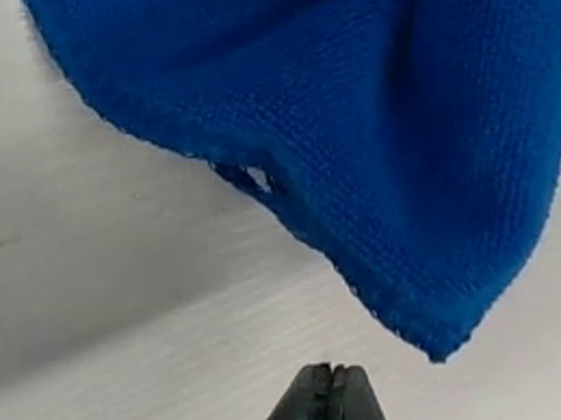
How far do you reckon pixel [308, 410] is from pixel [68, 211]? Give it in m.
0.063
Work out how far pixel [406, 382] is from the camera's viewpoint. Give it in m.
0.213
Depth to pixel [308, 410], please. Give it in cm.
11.8
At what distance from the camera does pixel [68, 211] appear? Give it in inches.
6.1
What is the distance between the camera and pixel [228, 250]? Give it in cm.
17.3
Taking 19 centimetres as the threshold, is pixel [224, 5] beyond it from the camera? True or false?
False
